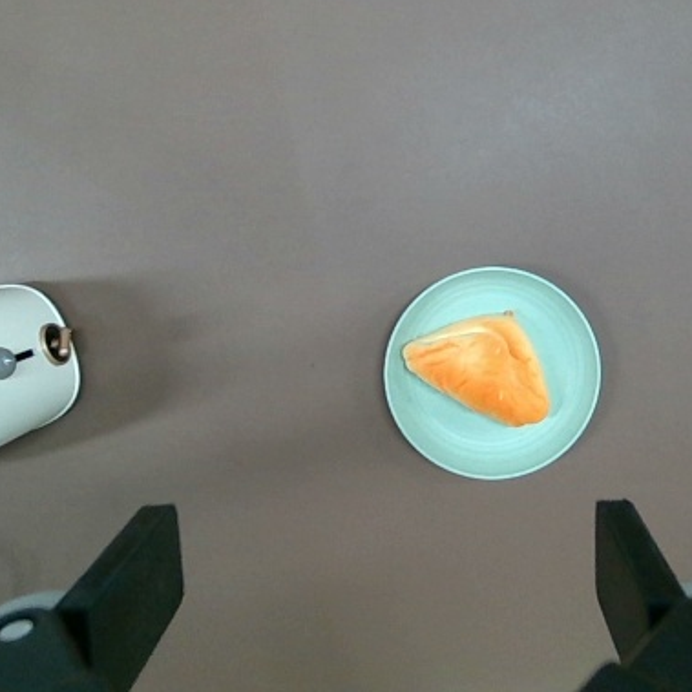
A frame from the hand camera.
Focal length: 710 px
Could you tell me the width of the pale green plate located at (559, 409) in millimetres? about 202 mm
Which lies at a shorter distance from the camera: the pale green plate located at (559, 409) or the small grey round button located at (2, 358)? the small grey round button
